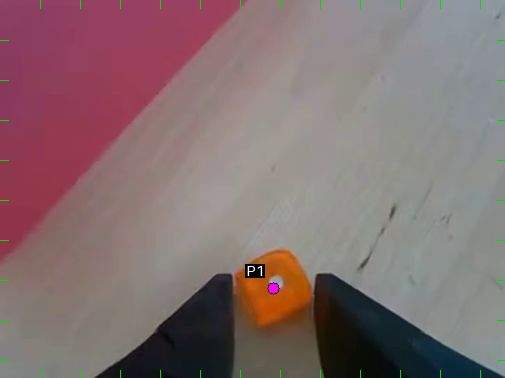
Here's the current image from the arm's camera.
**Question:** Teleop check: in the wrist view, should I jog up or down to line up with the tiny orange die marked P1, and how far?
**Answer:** up: 2 millimetres

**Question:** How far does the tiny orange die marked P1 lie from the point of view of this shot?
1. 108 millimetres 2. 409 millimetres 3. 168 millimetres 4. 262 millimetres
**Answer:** 1.

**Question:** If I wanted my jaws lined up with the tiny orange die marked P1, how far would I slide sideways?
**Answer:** right: 1 millimetre

